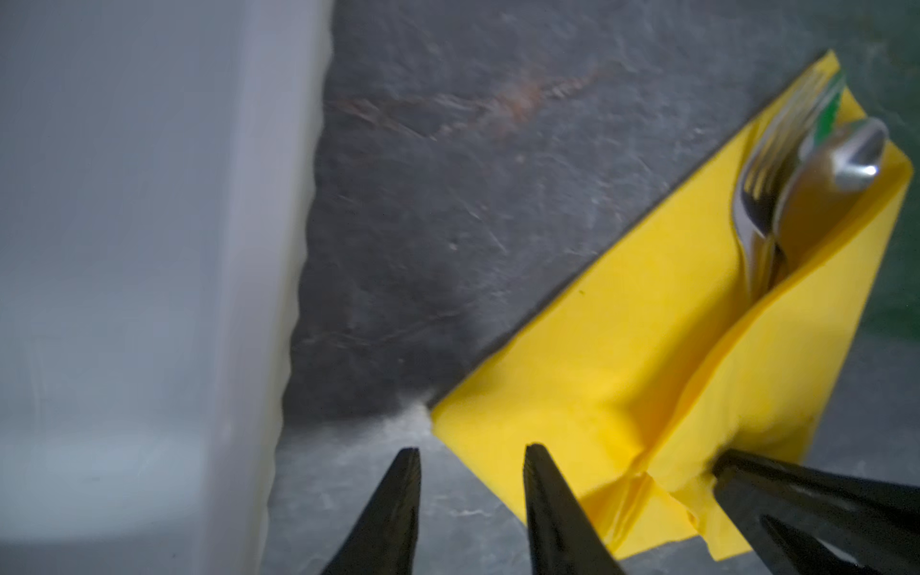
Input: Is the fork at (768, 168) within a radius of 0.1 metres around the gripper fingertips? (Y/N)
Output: N
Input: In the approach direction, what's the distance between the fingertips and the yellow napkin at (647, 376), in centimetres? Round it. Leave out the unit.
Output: 4
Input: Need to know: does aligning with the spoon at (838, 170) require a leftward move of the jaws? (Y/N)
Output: N
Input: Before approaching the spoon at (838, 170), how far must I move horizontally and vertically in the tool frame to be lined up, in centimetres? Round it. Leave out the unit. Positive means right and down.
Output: [14, -7]
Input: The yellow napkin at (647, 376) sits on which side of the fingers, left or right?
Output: right
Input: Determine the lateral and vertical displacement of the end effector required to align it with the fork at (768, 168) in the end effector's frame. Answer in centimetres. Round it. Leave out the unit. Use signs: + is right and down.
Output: [12, -7]
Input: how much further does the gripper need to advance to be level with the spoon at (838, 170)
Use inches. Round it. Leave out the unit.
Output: 2
